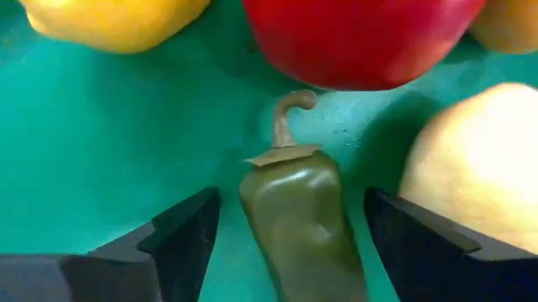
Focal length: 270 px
How far off are the gripper fingertips from the pale yellow fruit near (x=475, y=168)? [inches] 2.4 inches
can u tell if the red apple near (x=361, y=38) is left or right of gripper right
How far would my fingertips travel in a straight line to get to the dark green pepper near (x=300, y=220)? [inches] 1.0 inches
What is the depth value of the red apple near (x=361, y=38)? [inches] 2.5 inches
